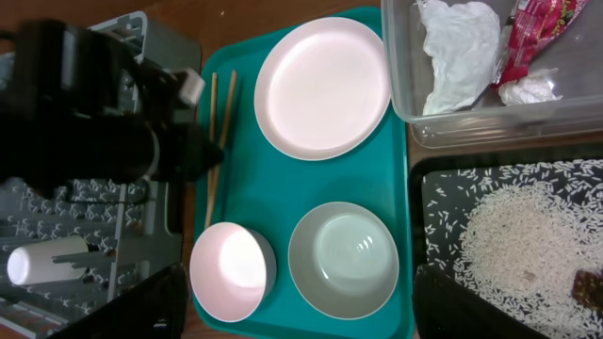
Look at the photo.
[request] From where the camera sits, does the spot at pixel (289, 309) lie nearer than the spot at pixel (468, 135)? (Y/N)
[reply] N
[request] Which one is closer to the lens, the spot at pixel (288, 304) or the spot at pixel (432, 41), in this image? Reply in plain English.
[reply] Out of the spot at pixel (288, 304) and the spot at pixel (432, 41), closest to the camera is the spot at pixel (432, 41).
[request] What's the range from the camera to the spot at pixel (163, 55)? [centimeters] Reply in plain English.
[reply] Along the camera's viewing axis, the spot at pixel (163, 55) is 45.1 cm out.
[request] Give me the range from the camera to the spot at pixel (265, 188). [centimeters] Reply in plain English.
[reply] The camera is separated from the spot at pixel (265, 188) by 42.4 cm.
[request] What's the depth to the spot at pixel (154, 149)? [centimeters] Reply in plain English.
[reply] Relative to the camera, the spot at pixel (154, 149) sits at a depth of 30.4 cm.
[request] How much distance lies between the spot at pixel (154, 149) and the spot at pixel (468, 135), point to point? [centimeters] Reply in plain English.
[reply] In the real scene, the spot at pixel (154, 149) and the spot at pixel (468, 135) are separated by 32.0 cm, point to point.
